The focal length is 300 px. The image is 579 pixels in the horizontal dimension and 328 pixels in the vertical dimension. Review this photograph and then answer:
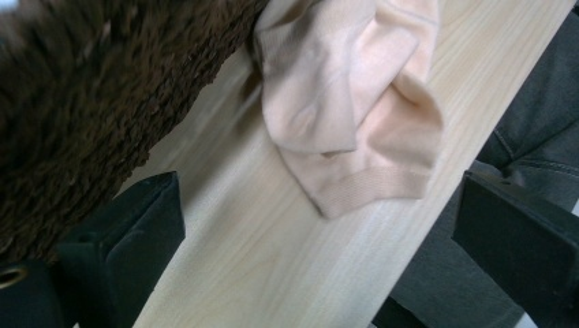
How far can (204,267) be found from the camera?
156mm

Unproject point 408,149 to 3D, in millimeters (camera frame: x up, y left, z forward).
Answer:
(8, -67, 164)

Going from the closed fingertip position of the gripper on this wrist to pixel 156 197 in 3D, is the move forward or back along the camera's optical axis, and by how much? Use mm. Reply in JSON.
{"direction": "back", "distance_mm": 36}

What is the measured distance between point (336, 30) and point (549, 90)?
1.028 feet

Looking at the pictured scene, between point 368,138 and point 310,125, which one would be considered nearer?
point 310,125

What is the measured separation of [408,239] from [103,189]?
16.6cm

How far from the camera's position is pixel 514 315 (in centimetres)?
27.9

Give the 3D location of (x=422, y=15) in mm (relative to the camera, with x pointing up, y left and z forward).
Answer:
(95, -87, 189)

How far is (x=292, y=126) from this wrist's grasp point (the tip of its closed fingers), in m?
0.042

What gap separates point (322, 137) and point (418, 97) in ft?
0.226

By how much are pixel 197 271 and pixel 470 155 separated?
18.2cm

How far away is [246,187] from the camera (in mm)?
162

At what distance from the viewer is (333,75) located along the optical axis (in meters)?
0.139

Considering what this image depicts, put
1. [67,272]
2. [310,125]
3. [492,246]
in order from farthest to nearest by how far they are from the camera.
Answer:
[310,125] > [492,246] > [67,272]

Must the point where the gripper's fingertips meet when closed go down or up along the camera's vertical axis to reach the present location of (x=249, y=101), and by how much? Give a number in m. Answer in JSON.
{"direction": "up", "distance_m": 0.041}

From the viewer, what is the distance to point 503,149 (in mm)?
348

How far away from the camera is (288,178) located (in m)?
0.167

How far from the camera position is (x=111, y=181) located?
12.6 cm

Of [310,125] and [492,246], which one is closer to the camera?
[492,246]

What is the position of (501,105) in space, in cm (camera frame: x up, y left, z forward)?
(3.9, -14.5, 19.9)

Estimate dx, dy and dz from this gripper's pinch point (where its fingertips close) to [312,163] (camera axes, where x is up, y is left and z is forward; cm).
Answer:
(0.7, -0.3, 5.6)

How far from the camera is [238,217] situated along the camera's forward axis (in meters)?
0.161

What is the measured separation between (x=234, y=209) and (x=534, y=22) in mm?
244

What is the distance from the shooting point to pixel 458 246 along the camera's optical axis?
271 mm

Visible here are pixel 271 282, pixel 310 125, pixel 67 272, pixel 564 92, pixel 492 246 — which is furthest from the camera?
pixel 564 92

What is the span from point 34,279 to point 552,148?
1.371ft

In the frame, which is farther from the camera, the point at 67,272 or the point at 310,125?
the point at 310,125
